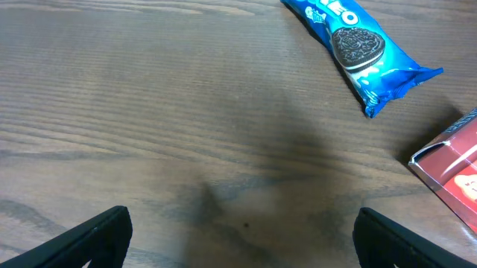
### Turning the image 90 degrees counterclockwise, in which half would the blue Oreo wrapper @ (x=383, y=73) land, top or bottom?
top

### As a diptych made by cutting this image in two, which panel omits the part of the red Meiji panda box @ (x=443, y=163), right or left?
left

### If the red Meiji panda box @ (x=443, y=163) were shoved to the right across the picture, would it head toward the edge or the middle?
the edge

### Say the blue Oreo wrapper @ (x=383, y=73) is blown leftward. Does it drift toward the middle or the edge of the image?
the middle

